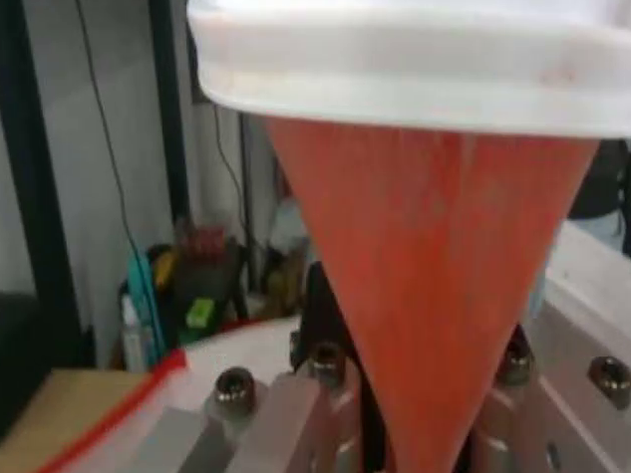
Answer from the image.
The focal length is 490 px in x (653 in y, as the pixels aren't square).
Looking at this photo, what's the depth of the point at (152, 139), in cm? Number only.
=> 119.7
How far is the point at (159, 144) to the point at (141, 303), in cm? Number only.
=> 35.3
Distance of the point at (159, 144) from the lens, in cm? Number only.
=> 123.4
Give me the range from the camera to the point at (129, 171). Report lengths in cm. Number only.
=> 112.0
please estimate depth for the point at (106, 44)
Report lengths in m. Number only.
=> 1.011
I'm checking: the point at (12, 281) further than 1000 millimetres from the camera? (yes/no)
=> no
